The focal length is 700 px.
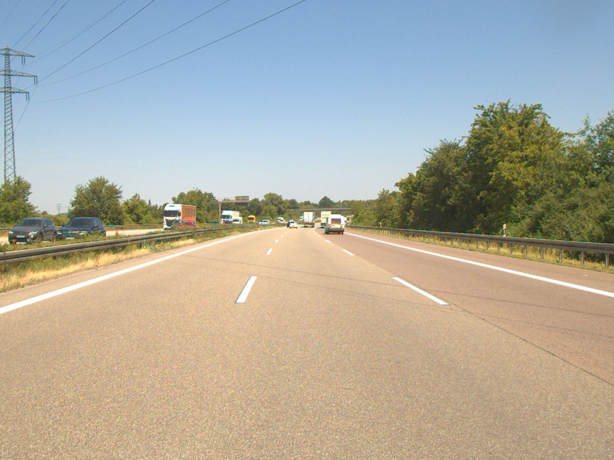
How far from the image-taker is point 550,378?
683 centimetres

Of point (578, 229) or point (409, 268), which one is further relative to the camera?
point (578, 229)

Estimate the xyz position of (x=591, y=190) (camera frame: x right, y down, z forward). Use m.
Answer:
(13.68, -1.82, 33.97)

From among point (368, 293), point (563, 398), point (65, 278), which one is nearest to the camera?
point (563, 398)

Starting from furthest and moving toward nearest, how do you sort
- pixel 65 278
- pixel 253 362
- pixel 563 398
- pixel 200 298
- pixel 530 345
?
pixel 65 278 → pixel 200 298 → pixel 530 345 → pixel 253 362 → pixel 563 398

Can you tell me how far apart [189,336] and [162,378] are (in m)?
2.35

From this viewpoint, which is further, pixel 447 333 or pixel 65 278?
pixel 65 278

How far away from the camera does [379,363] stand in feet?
24.5

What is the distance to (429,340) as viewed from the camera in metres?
8.86

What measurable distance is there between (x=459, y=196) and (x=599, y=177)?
21.3 metres

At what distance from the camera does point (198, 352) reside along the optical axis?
7.98 meters

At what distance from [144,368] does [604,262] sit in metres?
21.4

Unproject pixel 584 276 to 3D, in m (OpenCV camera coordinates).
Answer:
(7.24, 1.17, 18.44)

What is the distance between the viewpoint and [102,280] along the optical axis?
17.1 m

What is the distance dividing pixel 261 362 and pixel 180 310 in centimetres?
430

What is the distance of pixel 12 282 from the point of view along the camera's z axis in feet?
52.1

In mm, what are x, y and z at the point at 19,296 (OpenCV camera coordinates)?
(-5603, 1245, 13511)

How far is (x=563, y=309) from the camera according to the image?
11934 mm

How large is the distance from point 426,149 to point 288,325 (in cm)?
5764

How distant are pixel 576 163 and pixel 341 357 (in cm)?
3386

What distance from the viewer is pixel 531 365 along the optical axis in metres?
7.43

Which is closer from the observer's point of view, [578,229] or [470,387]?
[470,387]

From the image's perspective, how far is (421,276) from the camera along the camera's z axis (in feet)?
61.2
